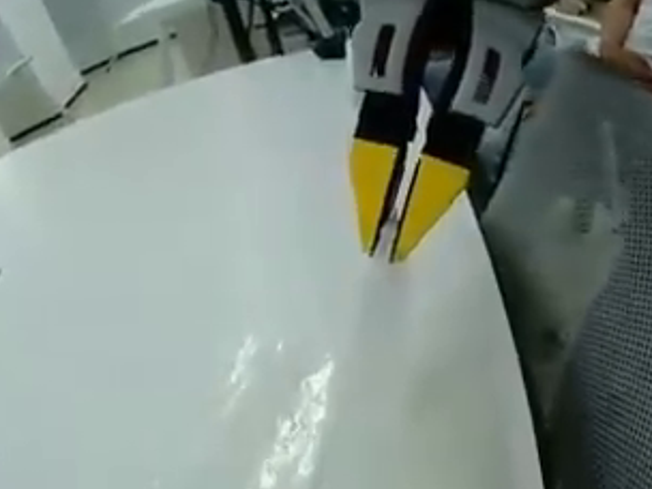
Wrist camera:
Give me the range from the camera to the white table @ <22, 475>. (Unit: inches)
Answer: 11.0 inches from the camera.
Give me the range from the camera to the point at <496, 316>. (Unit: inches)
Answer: 12.0 inches from the camera.
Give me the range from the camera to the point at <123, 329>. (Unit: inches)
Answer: 14.7 inches from the camera.
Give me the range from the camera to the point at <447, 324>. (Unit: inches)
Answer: 12.1 inches from the camera.
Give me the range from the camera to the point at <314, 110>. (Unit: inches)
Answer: 22.9 inches from the camera.
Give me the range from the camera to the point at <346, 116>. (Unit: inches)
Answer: 21.8 inches from the camera.
